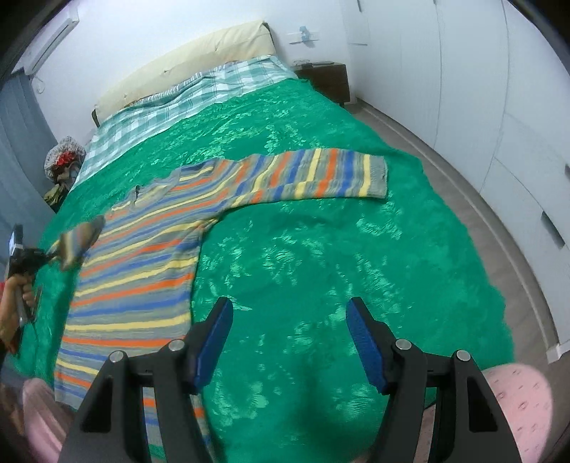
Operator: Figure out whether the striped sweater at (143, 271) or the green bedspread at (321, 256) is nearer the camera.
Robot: The green bedspread.
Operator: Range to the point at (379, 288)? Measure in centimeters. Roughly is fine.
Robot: 19 cm.
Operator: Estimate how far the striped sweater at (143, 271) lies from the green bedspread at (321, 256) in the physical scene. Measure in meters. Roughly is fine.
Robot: 0.27 m.
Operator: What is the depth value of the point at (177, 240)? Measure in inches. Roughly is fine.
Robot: 12 in.
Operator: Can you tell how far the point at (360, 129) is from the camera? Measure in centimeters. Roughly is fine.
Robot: 36 cm.
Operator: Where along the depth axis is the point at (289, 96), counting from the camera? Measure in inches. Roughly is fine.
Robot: 25 in.
